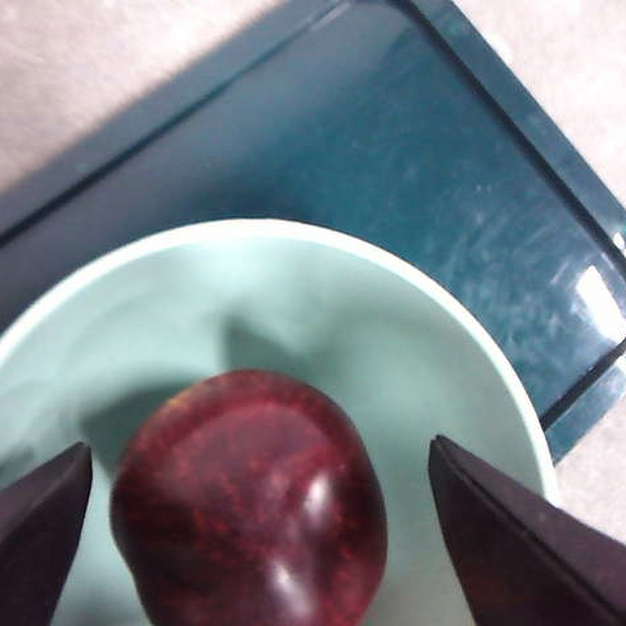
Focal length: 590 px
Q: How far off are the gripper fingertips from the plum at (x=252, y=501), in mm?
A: Estimated at 16 mm.
